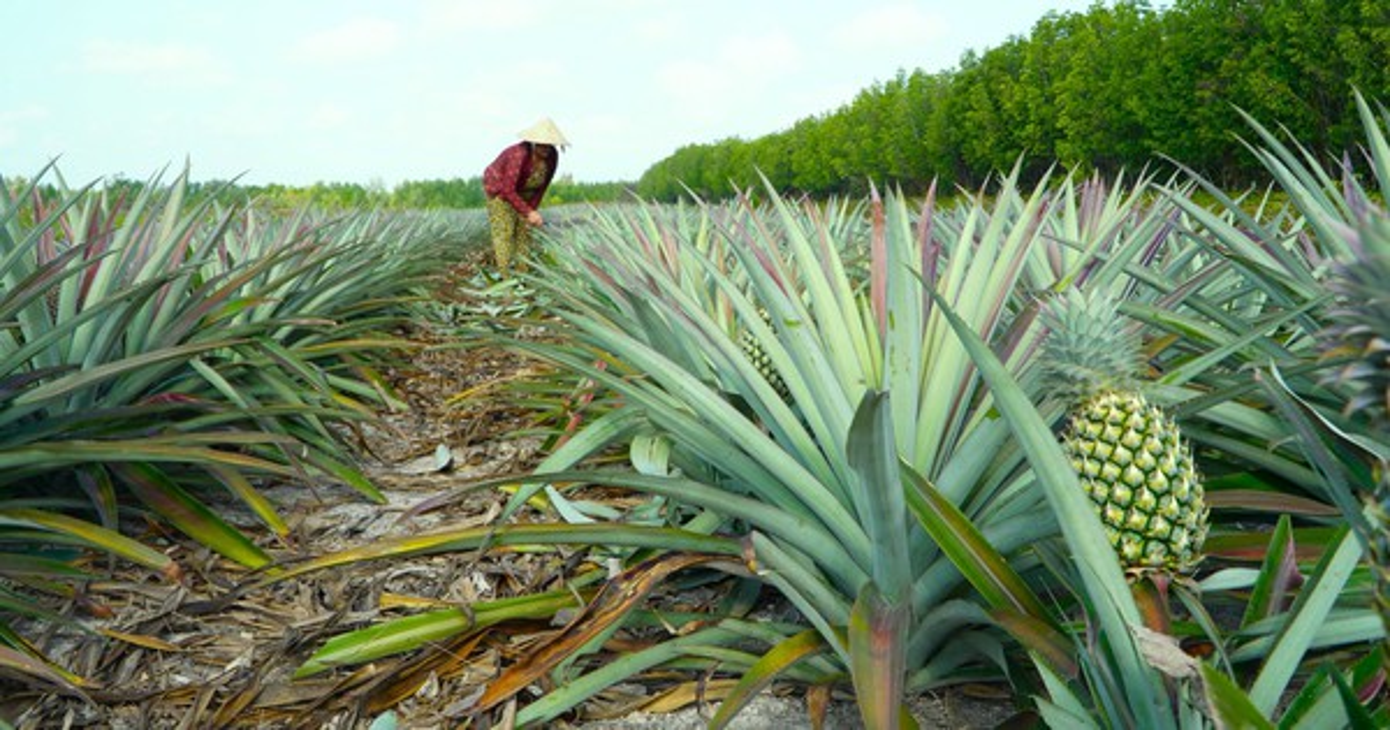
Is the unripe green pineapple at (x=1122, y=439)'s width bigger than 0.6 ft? nope
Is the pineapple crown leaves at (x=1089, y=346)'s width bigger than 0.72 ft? nope
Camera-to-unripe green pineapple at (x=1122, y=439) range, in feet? 4.2 ft
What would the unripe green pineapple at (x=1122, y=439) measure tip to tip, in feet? 1.0 ft
